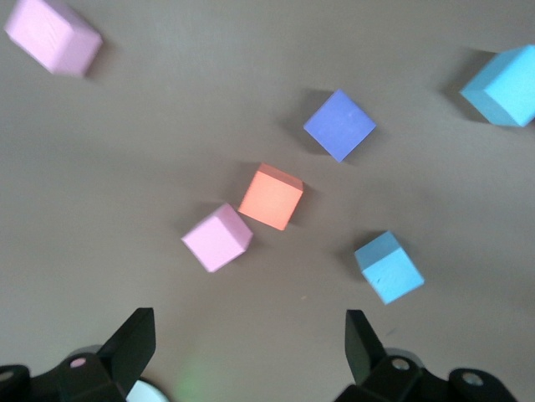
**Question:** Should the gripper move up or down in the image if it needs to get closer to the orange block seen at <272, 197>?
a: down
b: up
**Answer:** b

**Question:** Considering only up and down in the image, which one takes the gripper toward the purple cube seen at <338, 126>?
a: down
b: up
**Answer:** b

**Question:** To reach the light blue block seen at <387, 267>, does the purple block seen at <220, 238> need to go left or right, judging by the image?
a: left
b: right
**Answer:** b

